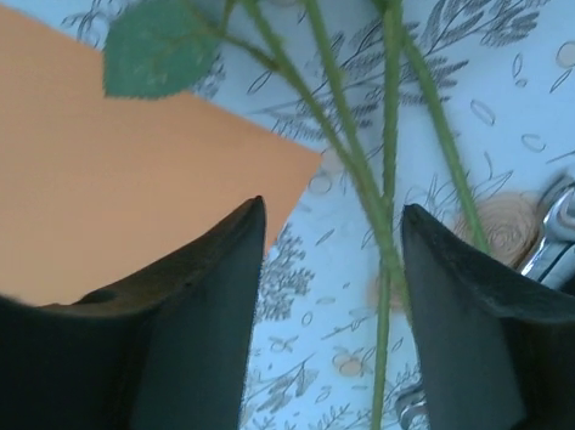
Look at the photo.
Input: If the wrist turned the camera away from the wrench near (569, 211), would it be turning left or right?
Output: left
Input: Should someone behind the camera, looking the same way, grab the wrench near (569, 211) with their left or right hand to avoid reaching across their body?
Output: right
